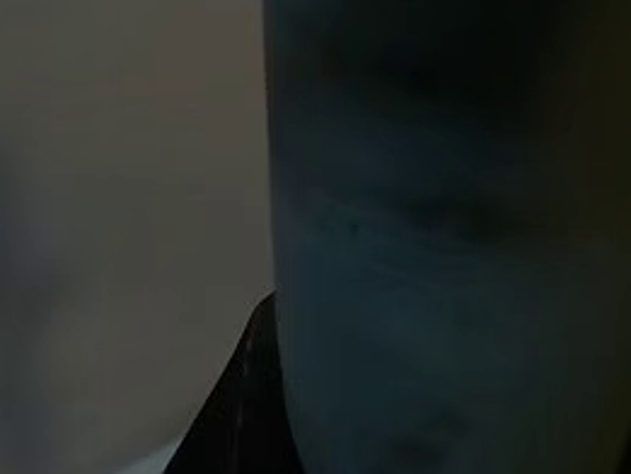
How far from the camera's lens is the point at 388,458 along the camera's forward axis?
62 mm

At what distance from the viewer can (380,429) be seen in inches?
2.42

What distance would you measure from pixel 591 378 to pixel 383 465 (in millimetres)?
14

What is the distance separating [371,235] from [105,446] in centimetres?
55.3

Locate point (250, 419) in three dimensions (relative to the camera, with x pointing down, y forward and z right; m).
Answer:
(0.014, 0.075, -0.005)

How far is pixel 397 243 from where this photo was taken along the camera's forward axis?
0.184ft

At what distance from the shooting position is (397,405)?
0.060 meters

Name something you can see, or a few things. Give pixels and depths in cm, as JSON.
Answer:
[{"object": "pale grey foam-like broom grip", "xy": [494, 189], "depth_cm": 5.3}]

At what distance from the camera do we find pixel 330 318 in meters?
0.061

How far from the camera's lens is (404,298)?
5.7 cm

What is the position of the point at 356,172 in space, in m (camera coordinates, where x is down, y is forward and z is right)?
(-0.004, 0.056, 0.002)

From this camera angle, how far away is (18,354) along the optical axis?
19.25 inches

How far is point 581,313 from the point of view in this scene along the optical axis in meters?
0.056
